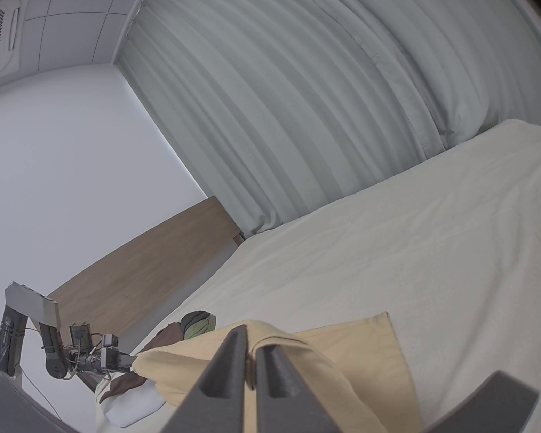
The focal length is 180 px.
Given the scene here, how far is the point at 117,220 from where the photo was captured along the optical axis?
2.983 ft

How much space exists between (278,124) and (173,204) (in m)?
0.936

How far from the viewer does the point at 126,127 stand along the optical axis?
1153 millimetres

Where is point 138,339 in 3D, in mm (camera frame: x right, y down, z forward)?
(-689, 646, 665)

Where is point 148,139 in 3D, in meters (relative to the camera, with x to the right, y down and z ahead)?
(-1.013, -0.681, 1.279)

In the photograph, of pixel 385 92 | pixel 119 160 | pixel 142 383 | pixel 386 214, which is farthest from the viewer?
pixel 119 160

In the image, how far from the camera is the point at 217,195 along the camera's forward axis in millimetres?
1410

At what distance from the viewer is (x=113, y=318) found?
0.623 meters

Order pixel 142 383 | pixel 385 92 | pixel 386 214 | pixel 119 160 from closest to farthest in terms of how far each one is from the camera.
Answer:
pixel 142 383 < pixel 386 214 < pixel 385 92 < pixel 119 160

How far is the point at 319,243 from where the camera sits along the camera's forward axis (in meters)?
0.680

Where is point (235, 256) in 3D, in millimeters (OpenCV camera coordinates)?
(-238, 271, 1193)

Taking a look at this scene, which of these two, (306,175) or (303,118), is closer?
(303,118)

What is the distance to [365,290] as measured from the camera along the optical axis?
13.31 inches

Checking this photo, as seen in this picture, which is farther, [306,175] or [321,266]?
[306,175]

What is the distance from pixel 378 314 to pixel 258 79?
1237 mm

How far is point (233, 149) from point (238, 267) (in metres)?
0.812

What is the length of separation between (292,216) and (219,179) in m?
0.628

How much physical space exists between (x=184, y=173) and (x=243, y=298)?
1.243 m

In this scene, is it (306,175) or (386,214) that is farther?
(306,175)

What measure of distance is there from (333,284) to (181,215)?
1.142 meters

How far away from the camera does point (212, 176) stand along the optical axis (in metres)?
1.363

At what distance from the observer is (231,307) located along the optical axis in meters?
0.582

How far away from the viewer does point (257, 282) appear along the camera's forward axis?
66.2 cm
